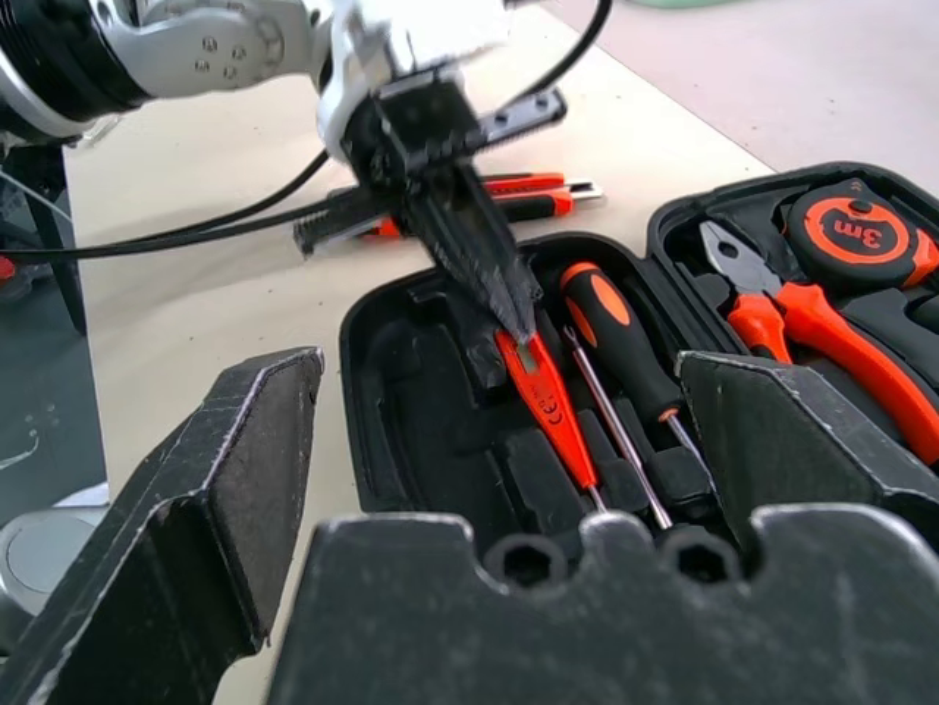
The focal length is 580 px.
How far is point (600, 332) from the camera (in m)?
0.250
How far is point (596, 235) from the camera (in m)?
0.277
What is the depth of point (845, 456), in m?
0.063
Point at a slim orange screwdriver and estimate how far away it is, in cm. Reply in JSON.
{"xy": [550, 404], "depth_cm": 23.1}
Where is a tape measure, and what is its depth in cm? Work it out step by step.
Location: (853, 228)
Endpoints: (798, 198), (908, 287)
Size in the image = sqrt((908 - 798)**2 + (287 - 198)**2) = 141 px
Real size ~ 6.3 cm
Distance = focal length * real size / size in the image = 580 * 6.3 / 141 = 25.9 cm
